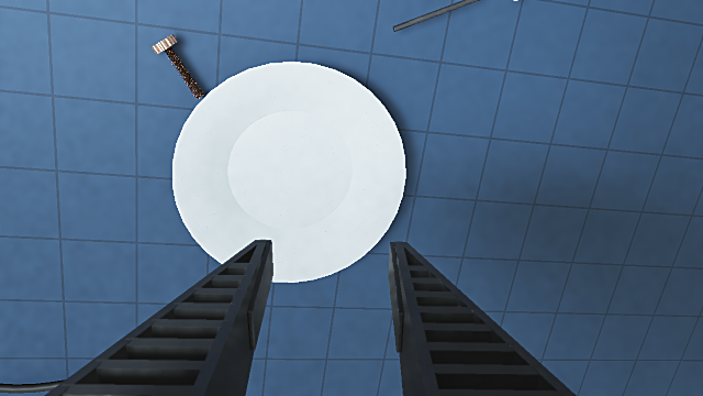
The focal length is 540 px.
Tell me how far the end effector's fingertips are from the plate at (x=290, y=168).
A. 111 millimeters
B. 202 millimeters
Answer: B.
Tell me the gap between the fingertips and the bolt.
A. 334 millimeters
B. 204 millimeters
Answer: B.
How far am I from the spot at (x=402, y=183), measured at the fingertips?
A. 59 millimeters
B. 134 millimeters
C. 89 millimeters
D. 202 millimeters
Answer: D.
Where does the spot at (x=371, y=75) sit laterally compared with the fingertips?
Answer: 18 millimeters right
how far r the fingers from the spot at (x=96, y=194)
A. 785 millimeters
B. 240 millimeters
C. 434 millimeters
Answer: B.
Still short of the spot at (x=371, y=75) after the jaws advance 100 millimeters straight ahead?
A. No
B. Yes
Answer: B.
